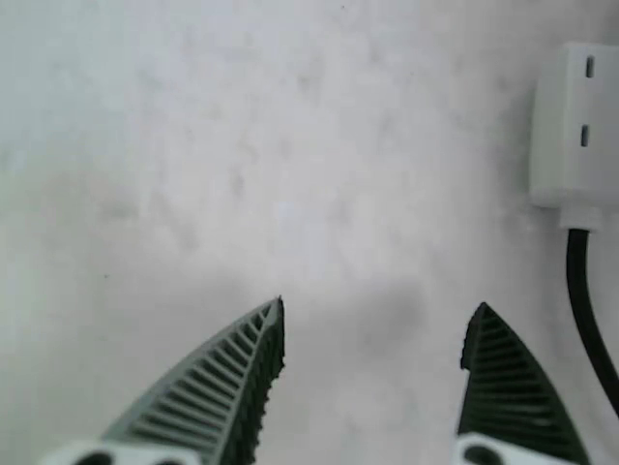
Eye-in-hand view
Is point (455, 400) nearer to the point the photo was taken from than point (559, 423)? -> No.
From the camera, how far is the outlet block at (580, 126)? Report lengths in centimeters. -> 12.8 cm.
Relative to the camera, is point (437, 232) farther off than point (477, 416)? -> Yes.
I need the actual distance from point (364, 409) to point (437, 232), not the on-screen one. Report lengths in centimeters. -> 5.6 cm.
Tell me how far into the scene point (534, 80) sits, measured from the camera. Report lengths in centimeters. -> 13.6 cm.
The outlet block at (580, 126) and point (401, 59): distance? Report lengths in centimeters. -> 5.6 cm.
